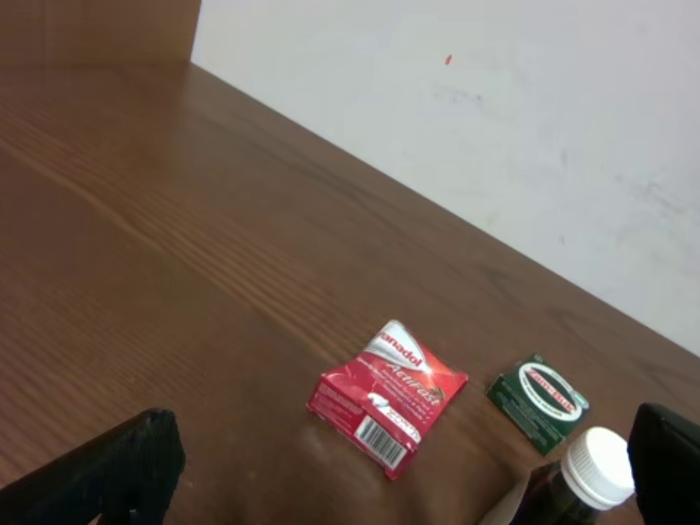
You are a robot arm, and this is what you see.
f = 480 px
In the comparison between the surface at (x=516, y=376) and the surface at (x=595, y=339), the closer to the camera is the surface at (x=516, y=376).
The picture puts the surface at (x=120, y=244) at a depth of 0.367 meters.
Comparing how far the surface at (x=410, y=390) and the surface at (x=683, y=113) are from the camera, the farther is the surface at (x=683, y=113).
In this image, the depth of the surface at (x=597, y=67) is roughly 0.492 meters.
